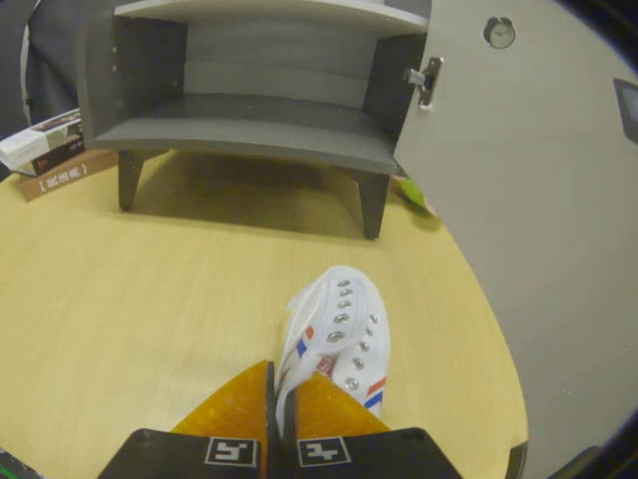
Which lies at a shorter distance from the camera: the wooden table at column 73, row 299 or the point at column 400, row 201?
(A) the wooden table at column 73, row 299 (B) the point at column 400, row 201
A
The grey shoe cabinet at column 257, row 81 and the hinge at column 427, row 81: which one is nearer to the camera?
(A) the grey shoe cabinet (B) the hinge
B
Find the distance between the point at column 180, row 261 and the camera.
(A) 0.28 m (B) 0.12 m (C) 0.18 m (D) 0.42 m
A
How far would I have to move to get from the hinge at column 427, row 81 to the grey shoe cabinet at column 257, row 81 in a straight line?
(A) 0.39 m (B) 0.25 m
A
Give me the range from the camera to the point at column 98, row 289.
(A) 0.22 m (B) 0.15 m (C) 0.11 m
A
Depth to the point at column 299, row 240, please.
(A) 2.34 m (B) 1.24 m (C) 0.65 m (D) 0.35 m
D
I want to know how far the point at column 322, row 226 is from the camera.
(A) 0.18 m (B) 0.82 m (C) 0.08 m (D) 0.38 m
D
